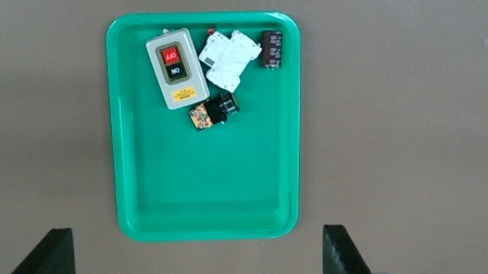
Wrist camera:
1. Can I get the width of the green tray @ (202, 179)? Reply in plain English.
The green tray @ (202, 179) is roughly 0.267 m across.
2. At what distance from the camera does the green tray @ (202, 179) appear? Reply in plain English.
The distance from the camera to the green tray @ (202, 179) is 0.633 m.
